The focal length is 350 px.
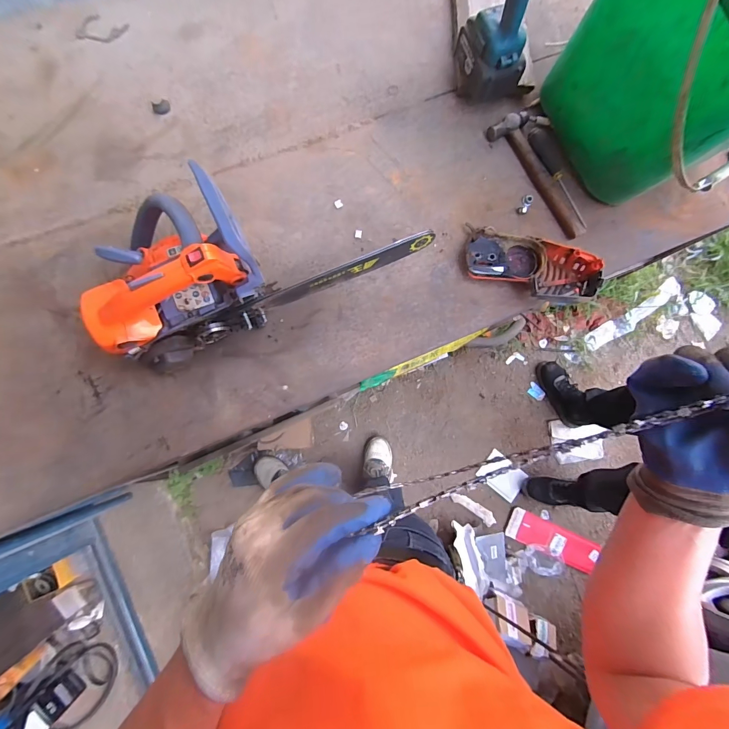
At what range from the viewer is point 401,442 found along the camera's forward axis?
139.1cm

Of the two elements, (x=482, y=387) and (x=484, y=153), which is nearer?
(x=484, y=153)

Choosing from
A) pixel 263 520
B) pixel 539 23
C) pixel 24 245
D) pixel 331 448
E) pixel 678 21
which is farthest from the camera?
pixel 331 448

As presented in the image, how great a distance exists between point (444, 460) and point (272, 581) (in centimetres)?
128.3

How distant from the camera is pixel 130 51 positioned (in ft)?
2.029

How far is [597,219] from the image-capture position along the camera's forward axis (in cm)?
63.7

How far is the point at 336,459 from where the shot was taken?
138.9cm

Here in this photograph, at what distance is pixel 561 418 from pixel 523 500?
0.367 m

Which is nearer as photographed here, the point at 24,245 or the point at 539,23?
the point at 24,245

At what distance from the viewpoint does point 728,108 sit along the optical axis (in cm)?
41.8

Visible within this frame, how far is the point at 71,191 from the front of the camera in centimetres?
57.0

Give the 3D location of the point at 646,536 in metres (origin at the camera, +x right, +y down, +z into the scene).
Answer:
(0.244, 0.149, 0.306)

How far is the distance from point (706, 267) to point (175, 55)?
2170mm

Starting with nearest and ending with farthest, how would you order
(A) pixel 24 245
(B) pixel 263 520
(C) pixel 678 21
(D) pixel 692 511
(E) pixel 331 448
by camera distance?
1. (B) pixel 263 520
2. (D) pixel 692 511
3. (C) pixel 678 21
4. (A) pixel 24 245
5. (E) pixel 331 448

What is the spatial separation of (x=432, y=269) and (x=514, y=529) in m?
1.231

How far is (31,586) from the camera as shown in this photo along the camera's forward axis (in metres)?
1.077

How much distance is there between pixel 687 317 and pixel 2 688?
283.2 centimetres

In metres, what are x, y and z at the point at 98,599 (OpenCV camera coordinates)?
(-0.881, 0.778, 1.171)

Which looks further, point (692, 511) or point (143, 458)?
point (143, 458)

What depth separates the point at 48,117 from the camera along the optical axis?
0.584 meters

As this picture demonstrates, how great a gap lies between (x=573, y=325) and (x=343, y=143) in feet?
4.220

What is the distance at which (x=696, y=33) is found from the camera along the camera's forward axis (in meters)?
0.397

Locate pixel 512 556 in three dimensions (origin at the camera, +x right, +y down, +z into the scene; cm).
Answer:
(55.8, 72.4, 133.5)
